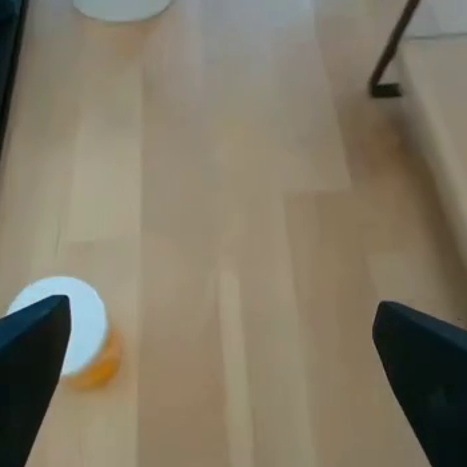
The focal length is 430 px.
Input: Is the gripper on the left-hand side of the white cap at column 90, row 326? Yes or no?
Output: no
Input: Looking at the photo, should the gripper move up or down to decrease its distance from the white cap at column 90, row 326?
Output: down
